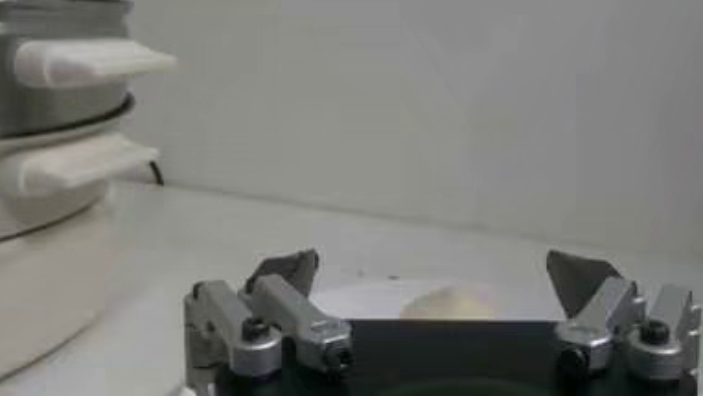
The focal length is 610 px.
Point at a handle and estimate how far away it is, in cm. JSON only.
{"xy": [57, 65], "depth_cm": 30.6}
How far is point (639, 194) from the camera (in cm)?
63.1
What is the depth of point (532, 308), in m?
0.512
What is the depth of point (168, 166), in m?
0.717
